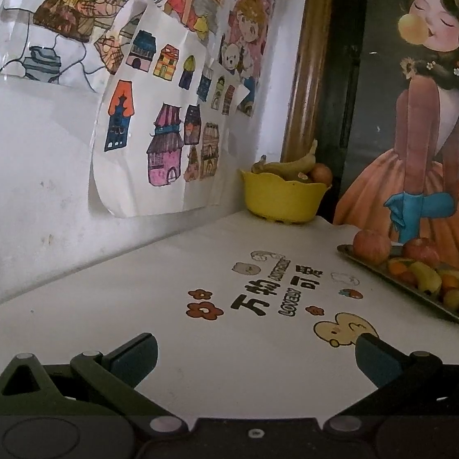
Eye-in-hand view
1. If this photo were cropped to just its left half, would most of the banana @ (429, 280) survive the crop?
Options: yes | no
no
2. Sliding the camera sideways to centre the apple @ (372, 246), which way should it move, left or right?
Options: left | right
right
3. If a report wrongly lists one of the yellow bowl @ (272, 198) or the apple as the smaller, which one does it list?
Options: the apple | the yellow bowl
the yellow bowl
